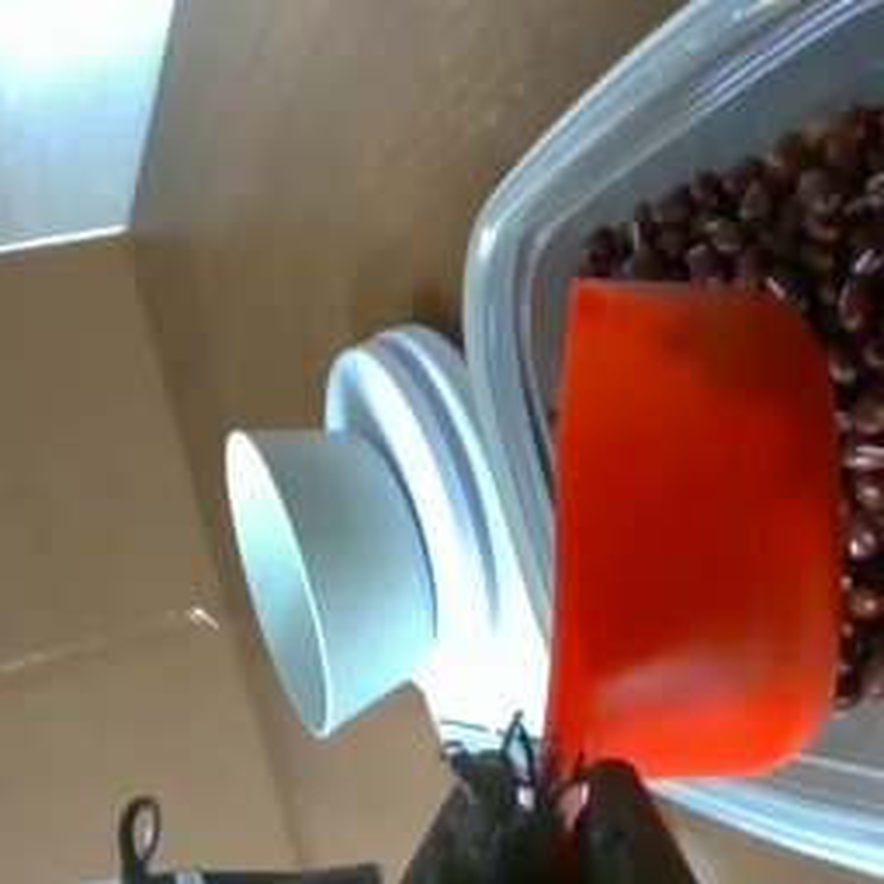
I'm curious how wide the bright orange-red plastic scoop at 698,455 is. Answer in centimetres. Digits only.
3.1

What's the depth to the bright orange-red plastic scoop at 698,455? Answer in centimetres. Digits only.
11.9

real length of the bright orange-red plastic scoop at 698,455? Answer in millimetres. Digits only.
53

